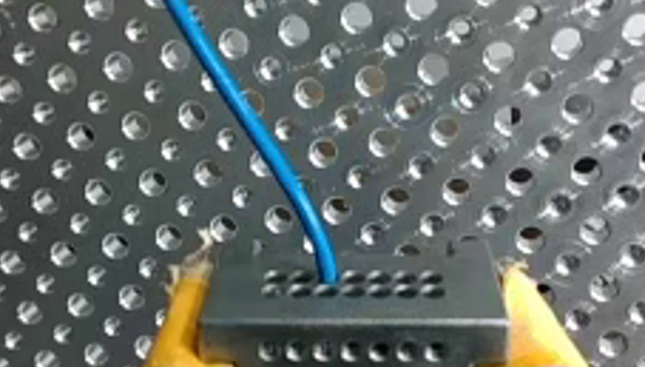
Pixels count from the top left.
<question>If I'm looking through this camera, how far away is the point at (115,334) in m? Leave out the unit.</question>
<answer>0.311</answer>
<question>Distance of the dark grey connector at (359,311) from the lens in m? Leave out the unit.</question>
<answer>0.114</answer>
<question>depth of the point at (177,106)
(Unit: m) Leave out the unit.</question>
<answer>0.279</answer>
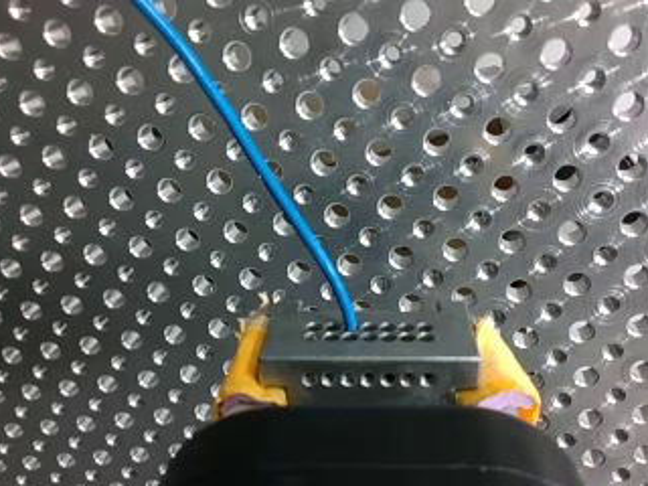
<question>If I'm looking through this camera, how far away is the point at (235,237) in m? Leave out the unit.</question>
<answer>0.236</answer>
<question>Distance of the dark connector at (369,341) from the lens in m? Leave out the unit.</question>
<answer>0.119</answer>
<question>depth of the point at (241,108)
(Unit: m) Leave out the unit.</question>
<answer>0.214</answer>
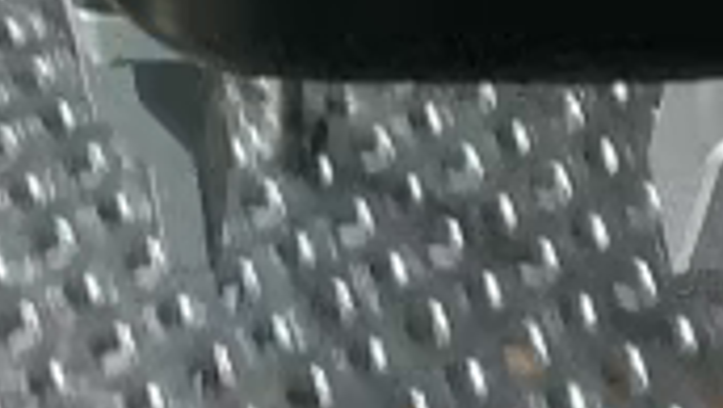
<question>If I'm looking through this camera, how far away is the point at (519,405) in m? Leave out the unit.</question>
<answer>0.252</answer>
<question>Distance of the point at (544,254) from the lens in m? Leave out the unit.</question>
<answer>0.271</answer>
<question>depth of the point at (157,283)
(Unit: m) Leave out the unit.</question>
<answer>0.264</answer>
